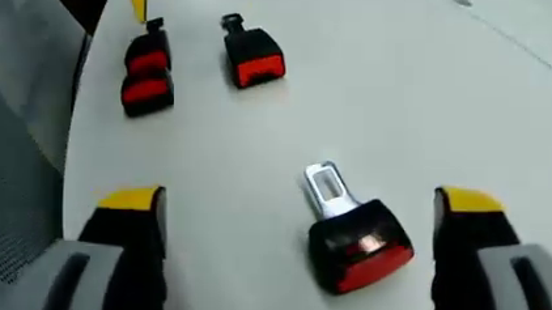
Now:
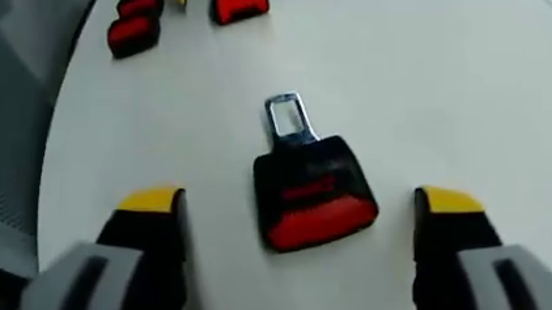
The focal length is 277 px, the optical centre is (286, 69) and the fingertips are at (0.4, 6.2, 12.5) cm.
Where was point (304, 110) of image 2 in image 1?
[341, 176]
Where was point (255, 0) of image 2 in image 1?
[273, 66]
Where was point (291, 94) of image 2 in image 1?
[327, 163]
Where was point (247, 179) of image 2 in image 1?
[301, 243]
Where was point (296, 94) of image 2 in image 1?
[332, 163]
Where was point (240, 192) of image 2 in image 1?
[292, 251]
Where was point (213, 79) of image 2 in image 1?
[243, 145]
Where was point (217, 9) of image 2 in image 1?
[237, 74]
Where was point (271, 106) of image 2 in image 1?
[310, 175]
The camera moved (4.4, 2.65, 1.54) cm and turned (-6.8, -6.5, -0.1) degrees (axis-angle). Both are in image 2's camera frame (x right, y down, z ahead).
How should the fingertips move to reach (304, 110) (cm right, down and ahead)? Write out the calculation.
Same point in image 1: (341, 176)
Lens distortion: small
With the camera's turn undone = (341, 176) rotated by (6.8, 6.5, 0.1) degrees = (372, 142)
Shift in x = 372 − 304 = 68 px
Pixels from centre = 372 − 286 = 86 px
Depth = (focal length × move right − pixels from centre × move ahead) ÷ shift = (277 × 4.4 − 86 × 1.54) ÷ 68 = (1218.8 − 132.44) ÷ 68 = 1086.36 ÷ 68 = 16.0 cm
Right of the camera = (x − centre x) × depth ÷ focal length = (304 − 286) × 16.0 ÷ 277 = 1.0 cm
Down from the camera = (y − centre y) × depth ÷ focal length = (110 − 69) × 16.0 ÷ 277 = 2.4 cm
From the fingertips = (right, down, depth) − fingertips = (1.0, 2.4, 16.0) − (0.4, 6.2, 12.5) = (0.6, -3.8, 3.5) cm
Between the fingers? no
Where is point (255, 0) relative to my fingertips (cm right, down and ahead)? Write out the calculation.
Same point in image 1: (273, 66)
Lens distortion: small
With the camera's turn undone = (273, 66) rotated by (6.8, 6.5, 0.1) degrees = (305, 33)
Shift in x = 305 − 255 = 50 px
Pixels from centre = 305 − 286 = 19 px
Depth = (focal length × move right − pixels from centre × move ahead) ÷ shift = (277 × 4.4 − 19 × 1.54) ÷ 50 = (1218.8 − 29.26) ÷ 50 = 1189.54 ÷ 50 = 23.8 cm
Right of the camera ≈ -2.7 cm
Down from the camera ≈ -6.1 cm
From the fingertips = (right, down, depth) − fingertips = (-2.7, -6.1, 23.8) − (0.4, 6.2, 12.5) = (-3.1, -12.3, 11.3) cm
Between the fingers? no
